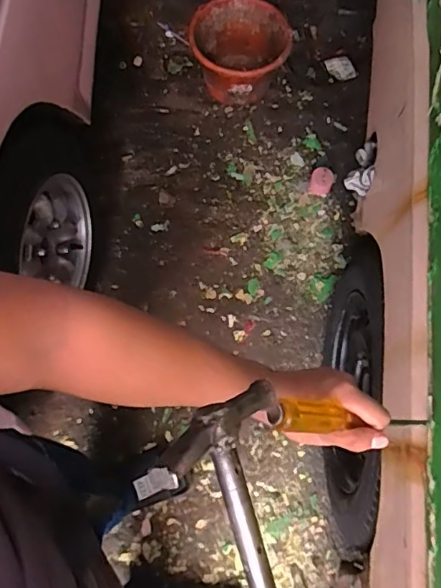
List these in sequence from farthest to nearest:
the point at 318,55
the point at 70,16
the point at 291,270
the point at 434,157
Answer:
the point at 318,55
the point at 291,270
the point at 70,16
the point at 434,157

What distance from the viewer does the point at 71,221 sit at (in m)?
1.175

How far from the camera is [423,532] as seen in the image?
564mm

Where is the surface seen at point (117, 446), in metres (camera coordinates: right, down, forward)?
(-0.244, 0.359, 1.284)

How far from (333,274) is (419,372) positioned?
0.782 meters

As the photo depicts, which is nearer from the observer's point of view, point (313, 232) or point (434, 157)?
point (434, 157)

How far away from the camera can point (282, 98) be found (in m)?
1.509

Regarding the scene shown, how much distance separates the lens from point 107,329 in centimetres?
39.6

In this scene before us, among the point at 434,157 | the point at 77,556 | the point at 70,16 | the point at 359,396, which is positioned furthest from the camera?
the point at 70,16

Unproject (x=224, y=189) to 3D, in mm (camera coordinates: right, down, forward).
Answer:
(12, -289, 1428)

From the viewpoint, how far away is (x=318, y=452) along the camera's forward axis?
4.156 ft

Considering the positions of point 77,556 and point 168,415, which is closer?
point 77,556

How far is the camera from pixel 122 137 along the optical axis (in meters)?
1.484

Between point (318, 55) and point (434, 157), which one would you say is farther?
point (318, 55)

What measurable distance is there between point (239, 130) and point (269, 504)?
97.4 centimetres

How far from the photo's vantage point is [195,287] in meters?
1.365

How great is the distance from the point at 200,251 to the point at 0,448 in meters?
0.938

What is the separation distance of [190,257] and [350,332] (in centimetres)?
46.8

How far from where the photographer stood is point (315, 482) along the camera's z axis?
1259mm

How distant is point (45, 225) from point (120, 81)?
2.124ft

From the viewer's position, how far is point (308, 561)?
1.218m

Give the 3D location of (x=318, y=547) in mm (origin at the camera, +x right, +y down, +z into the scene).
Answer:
(223, 568, 1227)

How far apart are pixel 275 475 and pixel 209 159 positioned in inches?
33.03
